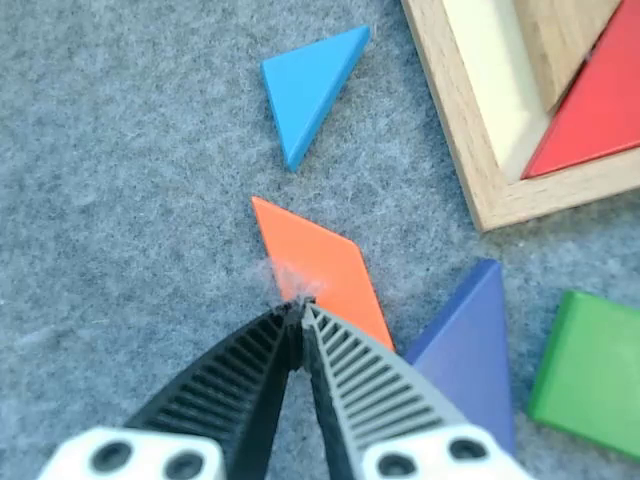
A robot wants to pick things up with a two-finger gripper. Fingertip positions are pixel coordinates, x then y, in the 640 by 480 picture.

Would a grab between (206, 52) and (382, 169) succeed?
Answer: Yes

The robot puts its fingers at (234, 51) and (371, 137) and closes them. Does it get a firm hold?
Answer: Yes

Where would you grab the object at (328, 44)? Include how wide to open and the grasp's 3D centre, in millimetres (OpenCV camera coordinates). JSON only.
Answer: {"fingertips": [[238, 58], [366, 124]], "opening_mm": 47, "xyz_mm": [-6, -46, 141]}

